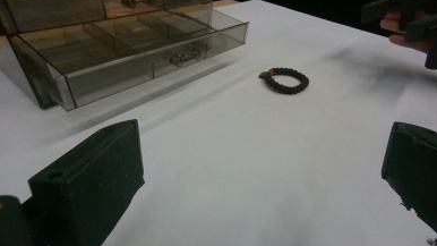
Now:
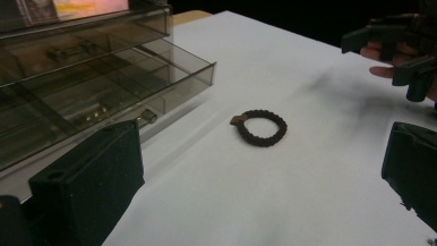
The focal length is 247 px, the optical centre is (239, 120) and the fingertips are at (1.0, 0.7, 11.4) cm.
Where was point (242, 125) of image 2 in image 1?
[269, 77]
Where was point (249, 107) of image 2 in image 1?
[276, 66]
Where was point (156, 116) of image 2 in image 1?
[200, 54]
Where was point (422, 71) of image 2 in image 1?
[433, 27]
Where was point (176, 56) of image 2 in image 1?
[214, 19]
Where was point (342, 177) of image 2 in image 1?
[356, 120]
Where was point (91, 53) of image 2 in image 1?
[152, 5]
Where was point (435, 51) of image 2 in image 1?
out of view
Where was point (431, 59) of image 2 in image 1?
out of view
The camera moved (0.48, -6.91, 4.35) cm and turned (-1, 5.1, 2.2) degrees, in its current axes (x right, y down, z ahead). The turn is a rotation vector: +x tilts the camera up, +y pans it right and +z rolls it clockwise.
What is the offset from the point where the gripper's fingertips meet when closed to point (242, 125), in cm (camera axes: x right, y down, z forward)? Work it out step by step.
In image 1: (269, 77)
Lens distortion: small
With the camera's turn undone = (269, 77) rotated by (1, -5.1, -2.2) degrees = (245, 72)
Shift in y = 72 − 125 = -53 px
Pixels from centre = 72 − 120 = -48 px
Depth = (focal length × move down − pixels from centre × move ahead) ÷ shift = (247 × (-6.91) − (-48) × 4.35) ÷ (-53) = (-1706.77 − (-208.8)) ÷ (-53) = -1497.97 ÷ (-53) = 28.3 cm
Right of the camera = (x − centre x) × depth ÷ focal length = (242 − 239) × 28.3 ÷ 247 = 0.3 cm
Down from the camera = (y − centre y) × depth ÷ focal length = (125 − 120) × 28.3 ÷ 247 = 0.6 cm
Offset = (right, down, depth) − fingertips = (0.3, 0.6, 28.3) − (1.0, 0.7, 11.4) = (-0.7, -0.1, 16.9) cm
Between the fingers? no
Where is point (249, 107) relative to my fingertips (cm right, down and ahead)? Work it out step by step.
In image 1: (276, 66)
Lens distortion: small
With the camera's turn undone = (276, 66) rotated by (1, -5.1, -2.2) degrees = (252, 61)
Shift in y = 61 − 107 = -46 px
Pixels from centre = 61 − 120 = -59 px
Depth = (focal length × move down − pixels from centre × move ahead) ÷ shift = (247 × (-6.91) − (-59) × 4.35) ÷ (-46) = (-1706.77 − (-256.65)) ÷ (-46) = -1450.12 ÷ (-46) = 31.5 cm
Right of the camera = (x − centre x) × depth ÷ focal length = (249 − 239) × 31.5 ÷ 247 = 1.3 cm
Down from the camera = (y − centre y) × depth ÷ focal length = (107 − 120) × 31.5 ÷ 247 = -1.7 cm
Offset = (right, down, depth) − fingertips = (1.3, -1.7, 31.5) − (1.0, 0.7, 11.4) = (0.3, -2.4, 20.1) cm
Between the fingers? no
